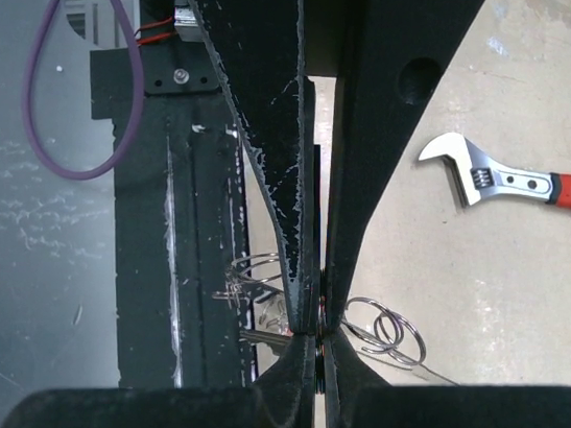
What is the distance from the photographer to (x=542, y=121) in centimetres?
40.9

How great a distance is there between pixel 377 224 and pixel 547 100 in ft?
0.67

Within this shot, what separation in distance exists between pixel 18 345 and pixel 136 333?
9.7 centimetres

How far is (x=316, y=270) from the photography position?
0.406 ft

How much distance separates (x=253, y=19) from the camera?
0.253ft

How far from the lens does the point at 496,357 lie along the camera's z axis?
0.37 meters

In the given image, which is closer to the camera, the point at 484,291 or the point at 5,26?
the point at 484,291

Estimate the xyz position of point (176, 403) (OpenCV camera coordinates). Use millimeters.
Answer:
(-8, 14, 34)

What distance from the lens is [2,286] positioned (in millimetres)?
398

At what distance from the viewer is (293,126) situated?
0.09 m

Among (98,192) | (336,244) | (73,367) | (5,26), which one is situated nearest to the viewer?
(336,244)

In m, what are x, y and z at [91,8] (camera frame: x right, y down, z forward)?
(-0.177, -0.188, 0.441)

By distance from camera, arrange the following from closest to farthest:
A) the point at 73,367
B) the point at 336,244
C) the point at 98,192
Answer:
the point at 336,244 < the point at 73,367 < the point at 98,192

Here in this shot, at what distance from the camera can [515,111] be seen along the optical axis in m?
0.41

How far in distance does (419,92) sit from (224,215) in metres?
0.33

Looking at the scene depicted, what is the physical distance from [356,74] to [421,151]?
0.34 m

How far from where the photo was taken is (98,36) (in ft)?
1.43

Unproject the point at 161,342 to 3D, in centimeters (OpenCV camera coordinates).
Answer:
(-10.2, 10.7, 38.2)

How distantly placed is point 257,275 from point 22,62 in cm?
28.7

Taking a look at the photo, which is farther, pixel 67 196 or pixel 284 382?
pixel 67 196

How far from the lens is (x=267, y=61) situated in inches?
3.25

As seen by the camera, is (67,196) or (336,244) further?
(67,196)

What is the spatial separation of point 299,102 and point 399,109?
0.02 m
